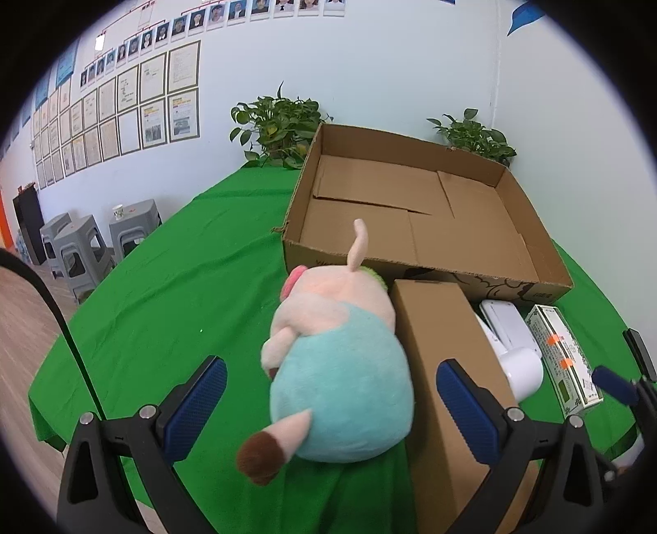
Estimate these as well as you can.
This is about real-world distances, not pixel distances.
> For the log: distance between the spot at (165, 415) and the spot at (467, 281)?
11.3 in
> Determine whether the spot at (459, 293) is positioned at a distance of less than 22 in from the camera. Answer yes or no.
yes
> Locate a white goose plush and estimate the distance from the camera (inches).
not in view
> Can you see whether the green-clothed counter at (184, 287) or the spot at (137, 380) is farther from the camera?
the green-clothed counter at (184, 287)
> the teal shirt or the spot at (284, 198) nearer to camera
the teal shirt
